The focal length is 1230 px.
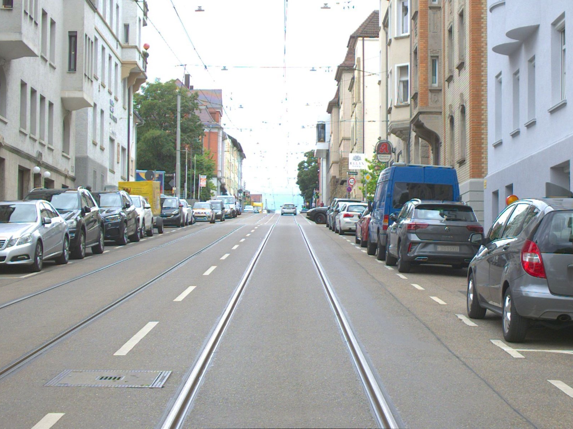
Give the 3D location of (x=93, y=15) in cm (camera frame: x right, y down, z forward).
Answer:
(-786, -805, 5008)

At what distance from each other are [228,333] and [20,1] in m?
27.3

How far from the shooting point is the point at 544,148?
29.2 m

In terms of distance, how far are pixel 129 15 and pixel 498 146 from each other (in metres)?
33.0

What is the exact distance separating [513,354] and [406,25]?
47159 mm

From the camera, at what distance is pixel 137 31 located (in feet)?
224

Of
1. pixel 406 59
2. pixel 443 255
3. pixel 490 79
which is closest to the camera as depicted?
pixel 443 255

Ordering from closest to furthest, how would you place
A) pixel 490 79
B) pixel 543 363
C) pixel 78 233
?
pixel 543 363 → pixel 78 233 → pixel 490 79

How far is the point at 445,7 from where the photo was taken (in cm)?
4644

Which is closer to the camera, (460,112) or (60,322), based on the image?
(60,322)

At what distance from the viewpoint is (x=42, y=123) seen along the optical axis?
44.6m

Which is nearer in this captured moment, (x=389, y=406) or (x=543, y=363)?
(x=389, y=406)

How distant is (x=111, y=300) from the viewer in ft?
57.3

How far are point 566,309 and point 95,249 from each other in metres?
19.0

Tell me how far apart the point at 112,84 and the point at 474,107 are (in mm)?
24291

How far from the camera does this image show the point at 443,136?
48.8 m

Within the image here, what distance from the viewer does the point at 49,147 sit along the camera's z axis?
149ft

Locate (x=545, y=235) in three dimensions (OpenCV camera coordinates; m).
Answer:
(2.77, 0.23, 13.07)

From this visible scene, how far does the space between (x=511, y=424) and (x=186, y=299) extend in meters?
9.90

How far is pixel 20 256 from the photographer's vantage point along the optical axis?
2407 cm

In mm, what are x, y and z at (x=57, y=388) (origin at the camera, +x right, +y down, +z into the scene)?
(-1781, 1349, 9572)

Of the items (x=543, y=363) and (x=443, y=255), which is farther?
(x=443, y=255)

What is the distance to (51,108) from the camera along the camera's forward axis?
151 feet
